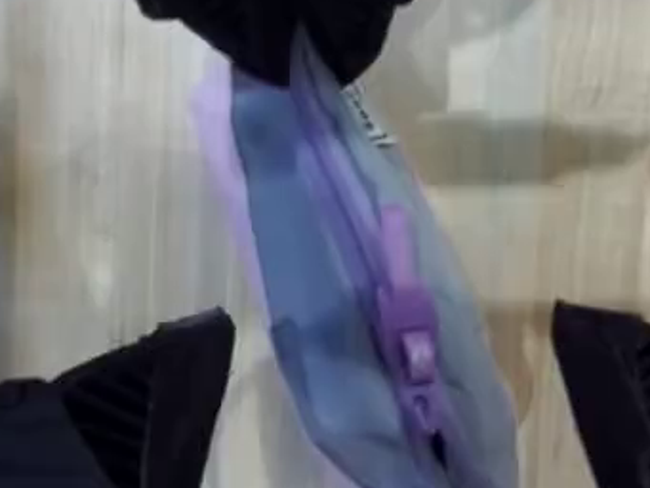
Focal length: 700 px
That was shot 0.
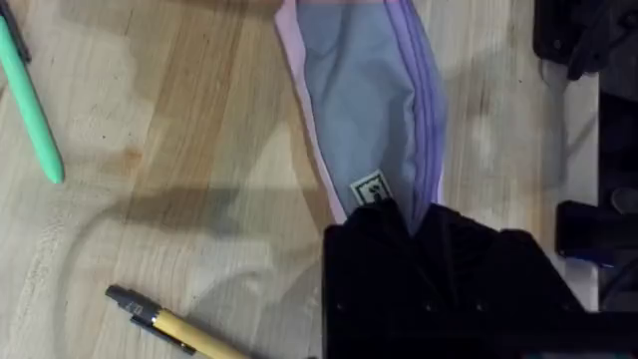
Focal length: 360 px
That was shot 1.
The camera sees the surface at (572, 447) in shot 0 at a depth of 30 centimetres.
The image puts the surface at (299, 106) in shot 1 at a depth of 27 centimetres.
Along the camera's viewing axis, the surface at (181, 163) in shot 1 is 24 centimetres out.
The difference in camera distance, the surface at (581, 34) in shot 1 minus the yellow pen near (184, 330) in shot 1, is 9 centimetres.
